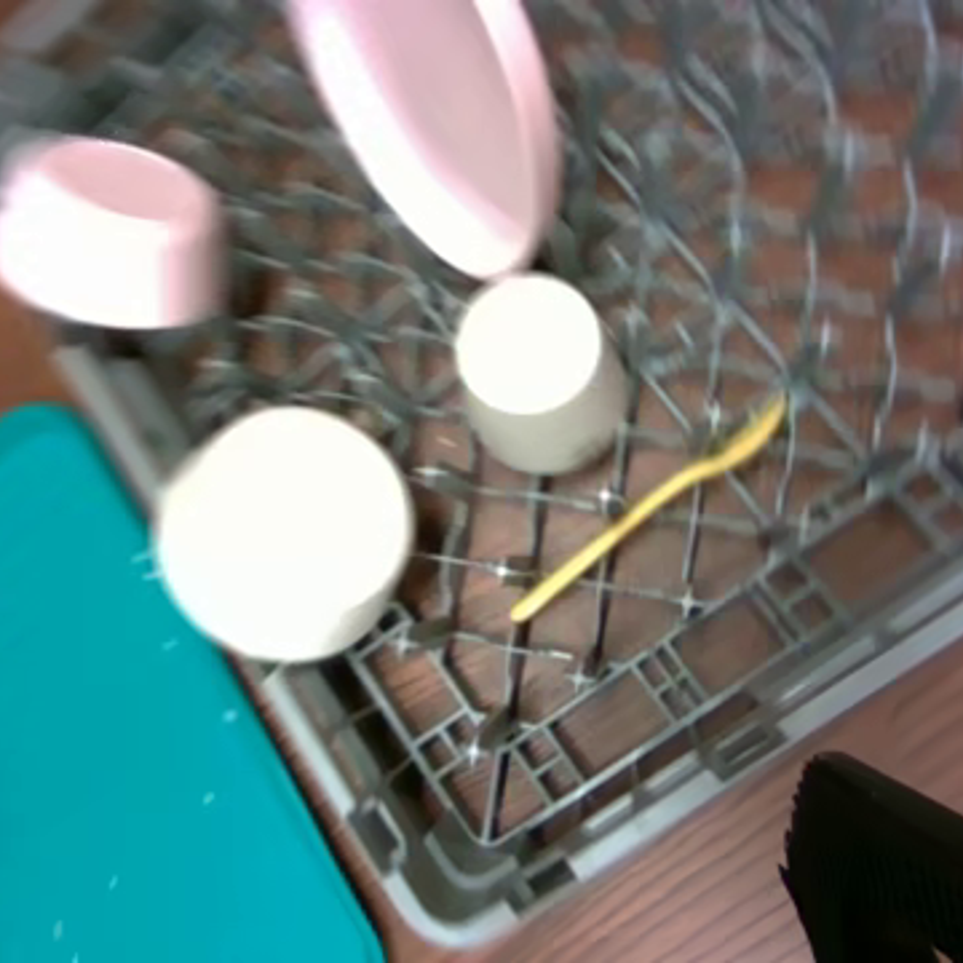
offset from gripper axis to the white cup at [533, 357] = 2.4 in right, 1.1 in down
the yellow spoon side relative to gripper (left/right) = right
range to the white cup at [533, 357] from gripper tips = 10.7 in
